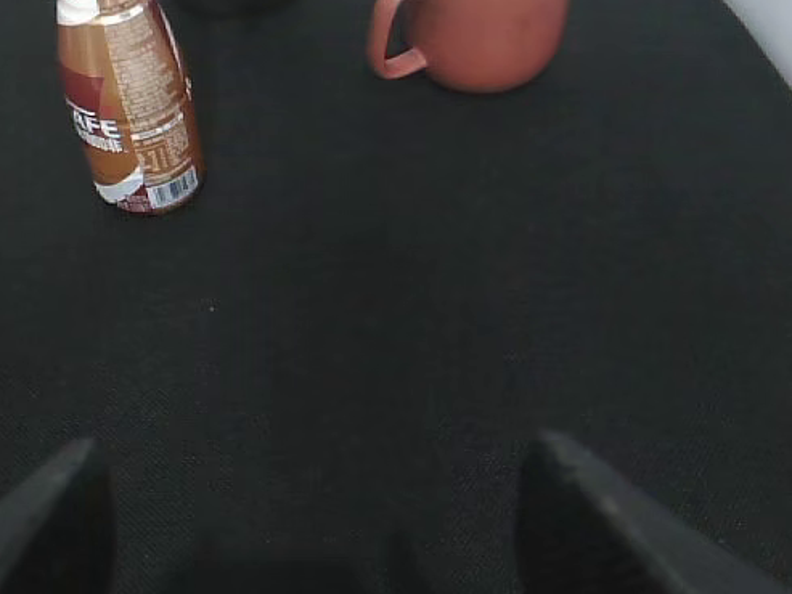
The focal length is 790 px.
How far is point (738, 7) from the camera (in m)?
0.403
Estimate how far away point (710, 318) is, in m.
0.278
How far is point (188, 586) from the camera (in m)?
0.228
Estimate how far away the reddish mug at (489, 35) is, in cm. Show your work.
Real size ≈ 8.4 cm
Edge pixels: (368, 35), (561, 35)
Size in the image = 561 − 368 = 193 px
Distance from the camera = focal length × real size ÷ size in the image = 790 × 8.4 ÷ 193 = 34.4 cm
